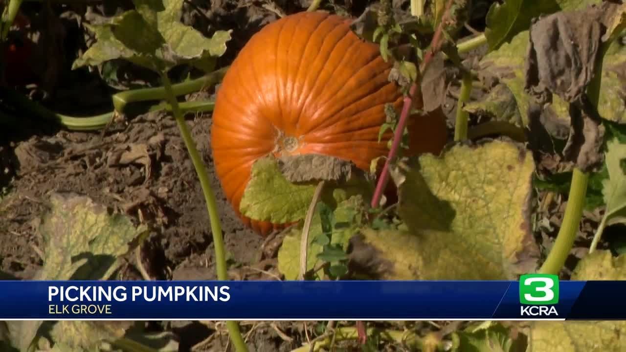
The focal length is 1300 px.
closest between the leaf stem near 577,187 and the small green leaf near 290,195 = The leaf stem
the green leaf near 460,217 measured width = 23 cm
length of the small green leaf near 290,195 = 18 cm
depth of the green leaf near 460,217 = 158 cm
